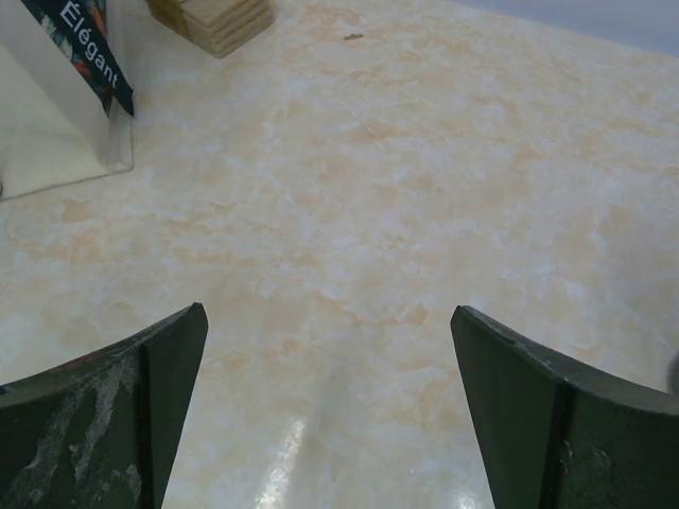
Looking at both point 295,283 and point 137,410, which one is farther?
point 295,283

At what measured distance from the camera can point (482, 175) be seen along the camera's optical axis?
421mm

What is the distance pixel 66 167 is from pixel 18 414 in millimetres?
444

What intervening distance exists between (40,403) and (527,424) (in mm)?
95

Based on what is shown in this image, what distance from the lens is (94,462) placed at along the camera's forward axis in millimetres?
80

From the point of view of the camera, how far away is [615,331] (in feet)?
1.14

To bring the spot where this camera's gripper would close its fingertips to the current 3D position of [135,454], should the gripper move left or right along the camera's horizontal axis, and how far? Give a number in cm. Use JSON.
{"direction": "left", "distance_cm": 4.4}

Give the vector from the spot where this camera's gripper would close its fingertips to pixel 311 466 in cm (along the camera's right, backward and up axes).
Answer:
(-1.7, -16.1, -13.6)

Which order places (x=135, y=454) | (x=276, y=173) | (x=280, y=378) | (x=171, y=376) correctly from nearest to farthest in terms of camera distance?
(x=135, y=454)
(x=171, y=376)
(x=280, y=378)
(x=276, y=173)

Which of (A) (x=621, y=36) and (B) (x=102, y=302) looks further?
(A) (x=621, y=36)

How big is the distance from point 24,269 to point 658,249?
59.1 centimetres

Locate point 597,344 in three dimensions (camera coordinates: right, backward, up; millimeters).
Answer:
(216, -344, -72)

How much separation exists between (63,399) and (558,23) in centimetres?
64.0

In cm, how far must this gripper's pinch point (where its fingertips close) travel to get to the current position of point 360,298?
22.0

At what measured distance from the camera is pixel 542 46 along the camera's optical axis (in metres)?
0.50

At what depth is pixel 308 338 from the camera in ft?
1.16

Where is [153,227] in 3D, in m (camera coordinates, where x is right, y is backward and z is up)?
(-0.181, -0.404, 0.030)

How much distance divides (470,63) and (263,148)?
0.881 ft

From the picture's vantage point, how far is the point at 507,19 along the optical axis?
524 mm

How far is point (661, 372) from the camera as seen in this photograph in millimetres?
333

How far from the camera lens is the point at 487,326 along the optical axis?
120mm

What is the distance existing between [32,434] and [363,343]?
0.977 ft

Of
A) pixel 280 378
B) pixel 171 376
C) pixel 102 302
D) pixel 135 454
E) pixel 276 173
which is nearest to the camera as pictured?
pixel 135 454

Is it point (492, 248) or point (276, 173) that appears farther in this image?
point (276, 173)

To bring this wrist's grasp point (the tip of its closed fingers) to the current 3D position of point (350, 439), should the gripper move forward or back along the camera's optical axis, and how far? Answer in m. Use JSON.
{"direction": "forward", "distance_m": 0.168}

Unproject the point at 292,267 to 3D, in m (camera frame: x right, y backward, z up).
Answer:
(-0.043, -0.381, -0.009)

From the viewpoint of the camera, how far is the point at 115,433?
0.09 meters
